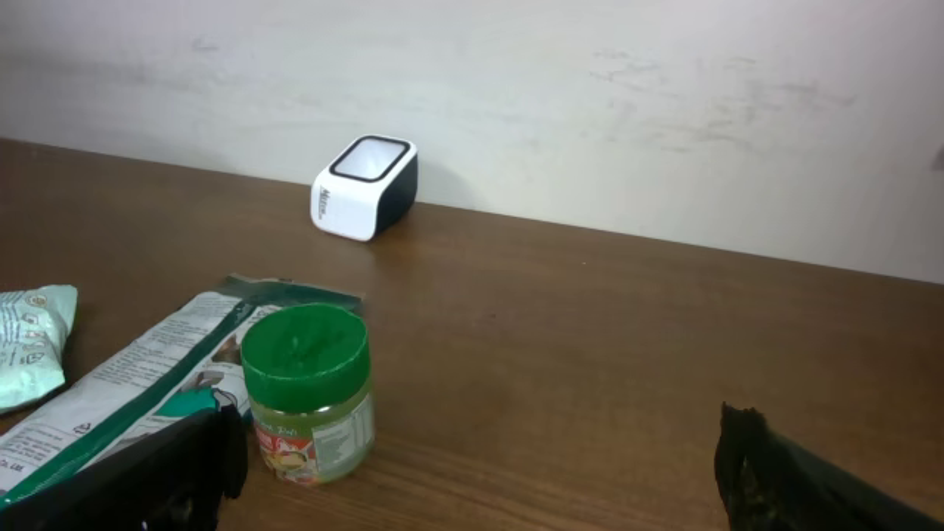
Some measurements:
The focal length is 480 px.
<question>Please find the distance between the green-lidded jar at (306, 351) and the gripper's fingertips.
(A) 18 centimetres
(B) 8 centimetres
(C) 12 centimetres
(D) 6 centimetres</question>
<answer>A</answer>
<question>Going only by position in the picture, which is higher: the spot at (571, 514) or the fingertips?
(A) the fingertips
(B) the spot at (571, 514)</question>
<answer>A</answer>
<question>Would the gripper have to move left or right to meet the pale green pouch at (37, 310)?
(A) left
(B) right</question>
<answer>A</answer>
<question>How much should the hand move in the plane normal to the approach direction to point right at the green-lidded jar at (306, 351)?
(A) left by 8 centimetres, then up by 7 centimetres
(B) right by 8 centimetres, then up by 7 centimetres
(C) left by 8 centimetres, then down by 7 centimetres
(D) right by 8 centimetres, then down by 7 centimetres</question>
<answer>C</answer>
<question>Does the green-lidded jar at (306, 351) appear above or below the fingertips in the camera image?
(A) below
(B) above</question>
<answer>B</answer>
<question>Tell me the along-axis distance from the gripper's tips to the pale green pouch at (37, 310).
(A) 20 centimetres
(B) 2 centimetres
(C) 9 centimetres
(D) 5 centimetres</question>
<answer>A</answer>
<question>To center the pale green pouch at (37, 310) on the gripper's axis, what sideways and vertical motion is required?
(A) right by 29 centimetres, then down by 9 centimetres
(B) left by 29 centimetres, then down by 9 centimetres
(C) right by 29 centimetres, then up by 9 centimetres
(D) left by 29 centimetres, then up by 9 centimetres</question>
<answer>B</answer>
